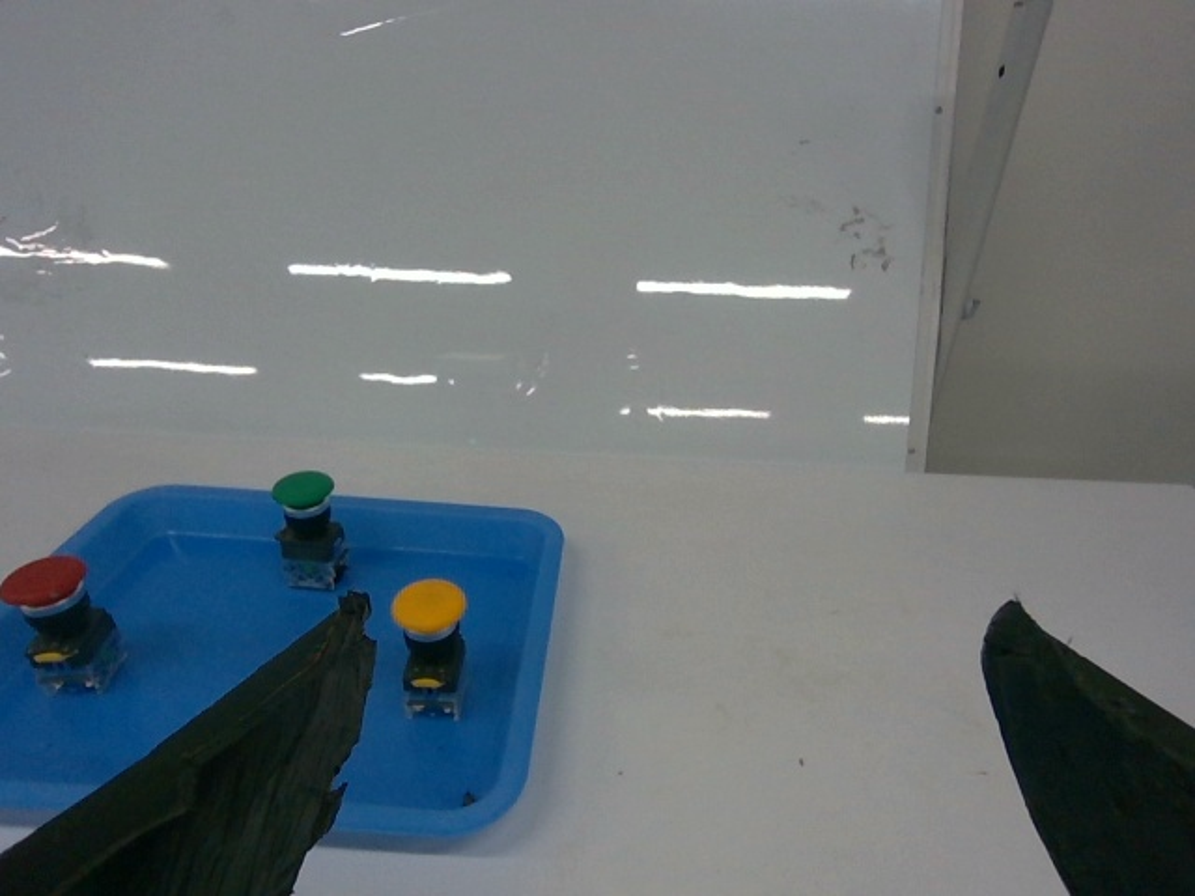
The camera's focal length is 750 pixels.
(1) State whether the red button at (47, 579) lies to the right or left of the green button at (301, 490) as seen in the image.
Solution: left
(2) Estimate the width of the yellow button at (430, 605): is it below 0.016m? Return a boolean.
Solution: false
(3) How should the yellow button at (430, 605) be displaced, using the camera's left/right, up/down and forward/back directions, so that it sits where the green button at (301, 490) is? (in m) No need to be exact.
Solution: 0.10m to the left / 0.06m up / 0.09m forward
